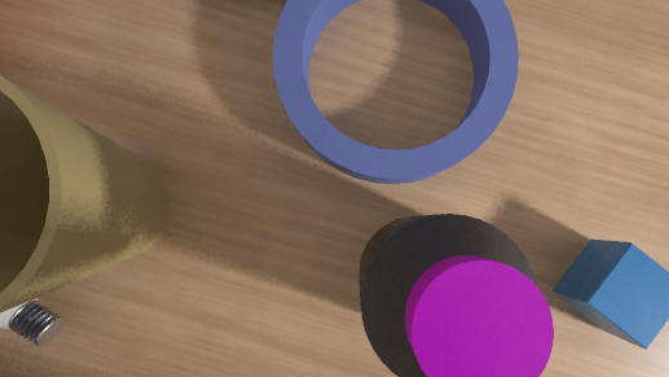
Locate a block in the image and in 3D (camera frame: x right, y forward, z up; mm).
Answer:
(621, 290), at (110, 157, -39)

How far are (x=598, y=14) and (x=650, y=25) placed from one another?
0.081ft

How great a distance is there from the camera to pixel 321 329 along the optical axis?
7.53 inches

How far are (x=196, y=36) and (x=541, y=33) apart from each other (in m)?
0.159

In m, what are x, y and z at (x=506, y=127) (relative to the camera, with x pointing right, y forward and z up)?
(0.079, 0.194, 0.028)

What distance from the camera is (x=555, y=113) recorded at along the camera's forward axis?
0.634ft

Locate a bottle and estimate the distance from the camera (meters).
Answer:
[454,307], 0.088 meters

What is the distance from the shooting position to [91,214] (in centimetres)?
12.8

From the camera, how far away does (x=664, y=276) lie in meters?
0.157

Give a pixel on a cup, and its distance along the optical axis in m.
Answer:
(13, 197), 0.176 m

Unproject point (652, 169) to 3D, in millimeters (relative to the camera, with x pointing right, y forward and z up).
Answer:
(146, 189, 9)

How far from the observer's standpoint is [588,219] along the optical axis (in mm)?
189

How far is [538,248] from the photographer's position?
0.189 metres

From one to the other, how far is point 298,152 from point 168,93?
6.5 centimetres

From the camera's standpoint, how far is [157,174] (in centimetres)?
19.5

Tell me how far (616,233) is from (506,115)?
7.3 centimetres

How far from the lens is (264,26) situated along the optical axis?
0.666 feet
